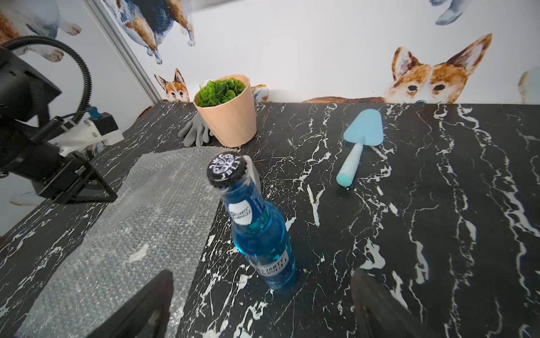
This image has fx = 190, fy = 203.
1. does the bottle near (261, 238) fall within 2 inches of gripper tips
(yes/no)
no
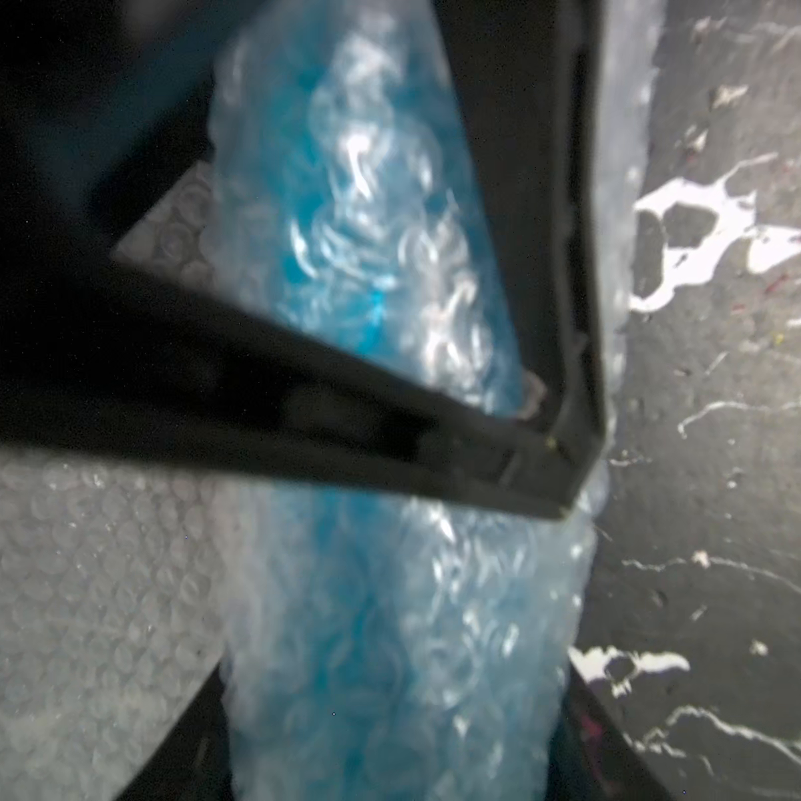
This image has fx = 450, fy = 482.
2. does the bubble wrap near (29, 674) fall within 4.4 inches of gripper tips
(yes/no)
no
